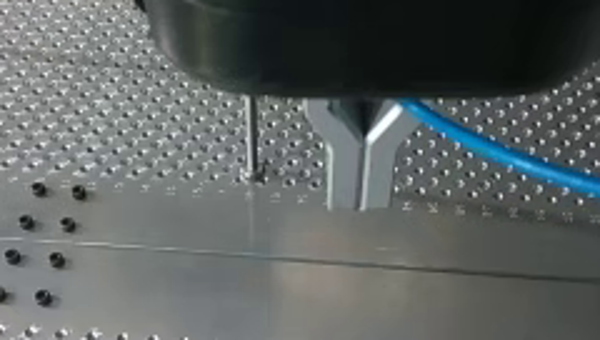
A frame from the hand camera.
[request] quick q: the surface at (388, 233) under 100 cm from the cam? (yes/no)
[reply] Yes
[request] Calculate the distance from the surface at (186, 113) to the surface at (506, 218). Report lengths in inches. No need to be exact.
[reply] Approx. 11 in
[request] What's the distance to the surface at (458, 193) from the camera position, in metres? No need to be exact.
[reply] Approx. 0.59 m
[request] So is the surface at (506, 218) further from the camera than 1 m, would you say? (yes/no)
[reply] No
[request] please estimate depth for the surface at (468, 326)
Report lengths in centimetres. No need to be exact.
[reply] Approx. 51 cm
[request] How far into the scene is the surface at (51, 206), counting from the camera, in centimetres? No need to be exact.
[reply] Approx. 57 cm
